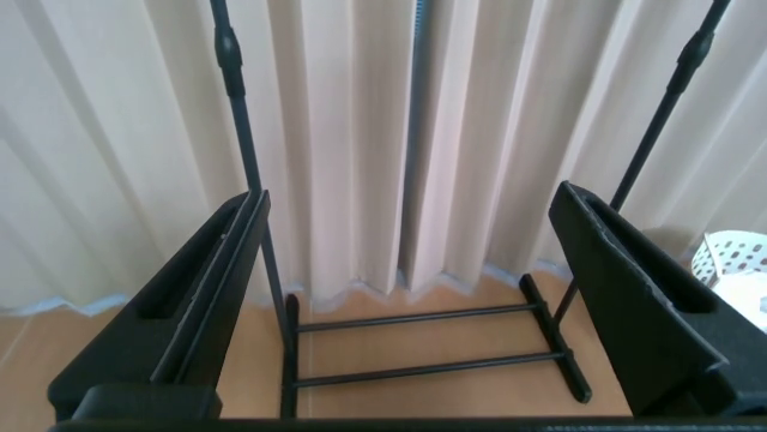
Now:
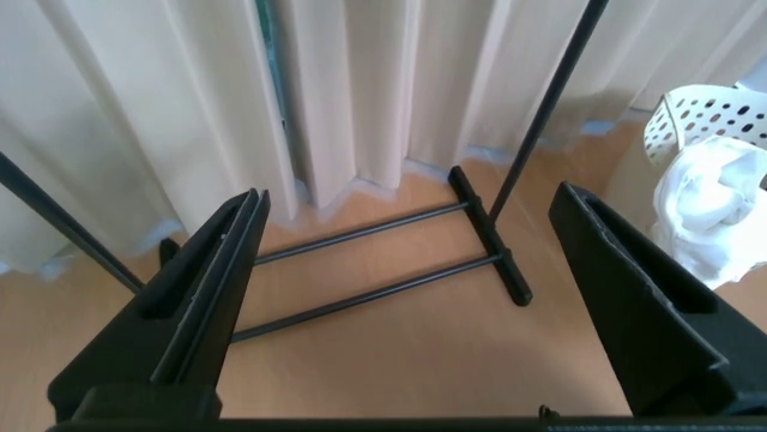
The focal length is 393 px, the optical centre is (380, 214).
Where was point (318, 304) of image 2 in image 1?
[401, 367]
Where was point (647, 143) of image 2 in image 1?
[694, 273]
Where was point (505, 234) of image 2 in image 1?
[567, 336]
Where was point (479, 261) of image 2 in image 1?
[543, 355]
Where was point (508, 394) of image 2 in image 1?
out of view
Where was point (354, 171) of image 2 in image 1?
[442, 264]
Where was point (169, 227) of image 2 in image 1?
[295, 285]
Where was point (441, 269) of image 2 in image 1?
[508, 357]
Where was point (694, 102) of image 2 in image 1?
[742, 246]
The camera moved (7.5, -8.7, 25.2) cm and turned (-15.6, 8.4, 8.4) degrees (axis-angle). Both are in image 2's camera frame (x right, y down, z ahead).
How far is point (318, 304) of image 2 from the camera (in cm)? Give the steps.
Same point in image 1: (401, 367)
Lens distortion: small
Without the rotation = (401, 367) rotated by (15.6, -8.4, -8.4) degrees = (357, 253)
Disparity in y = 253 - 304 = -51 px
Pixels from centre = 253 - 214 = 39 px
Depth = (focal length * move down - pixels from centre * move ahead) / disparity = (393 * (-8.7) - 39 * 25.2) / (-51) = (-3419.1 - 982.8) / (-51) = -4401.9 / (-51) = 86.3 cm
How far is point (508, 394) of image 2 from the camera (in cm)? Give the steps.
Same point in image 1: out of view, so can't triangulate
Depth by eye: about 78.6 cm
